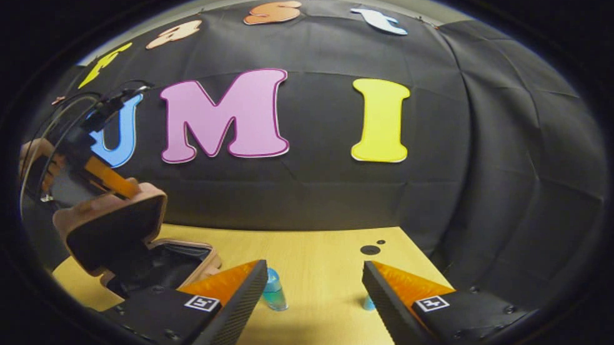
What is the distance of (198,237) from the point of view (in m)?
0.523

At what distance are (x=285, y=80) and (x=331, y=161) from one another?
25.8cm

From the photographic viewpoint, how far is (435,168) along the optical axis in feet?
1.621

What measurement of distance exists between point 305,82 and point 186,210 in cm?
56.9

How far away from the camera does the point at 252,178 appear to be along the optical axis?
481 mm

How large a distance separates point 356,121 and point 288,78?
0.659 ft

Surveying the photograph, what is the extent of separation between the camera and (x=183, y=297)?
54 mm

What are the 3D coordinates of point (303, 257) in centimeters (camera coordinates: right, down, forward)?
(-0.9, 23.9, 42.6)

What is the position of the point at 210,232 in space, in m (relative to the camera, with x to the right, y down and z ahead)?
(-0.335, 0.221, 0.558)

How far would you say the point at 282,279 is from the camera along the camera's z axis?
34.5cm

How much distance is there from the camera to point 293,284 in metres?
0.324

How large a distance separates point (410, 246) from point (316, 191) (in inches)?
13.02

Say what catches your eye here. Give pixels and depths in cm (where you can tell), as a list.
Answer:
- suitcase lid (110,223)
- table (316,253): 44.4 cm
- blue-green bottle (273,291): 20.5 cm

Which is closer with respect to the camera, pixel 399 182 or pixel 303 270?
pixel 303 270

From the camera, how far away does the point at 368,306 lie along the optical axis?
231 mm

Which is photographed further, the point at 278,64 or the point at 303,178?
the point at 303,178

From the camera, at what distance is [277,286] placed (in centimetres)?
20.6
